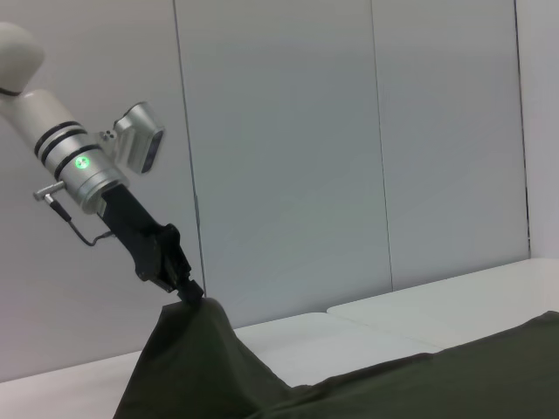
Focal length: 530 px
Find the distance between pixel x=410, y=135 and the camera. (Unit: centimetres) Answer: I'd say 106.0 cm.
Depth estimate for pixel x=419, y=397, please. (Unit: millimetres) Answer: Roughly 544 mm.
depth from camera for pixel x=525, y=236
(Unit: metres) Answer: Its depth is about 1.211 m.
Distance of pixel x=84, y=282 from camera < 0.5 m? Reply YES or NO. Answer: NO
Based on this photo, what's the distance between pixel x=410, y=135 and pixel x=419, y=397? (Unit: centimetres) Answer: Straight line: 63.0 cm.
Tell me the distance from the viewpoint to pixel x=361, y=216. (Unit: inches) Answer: It's about 39.7 in away.
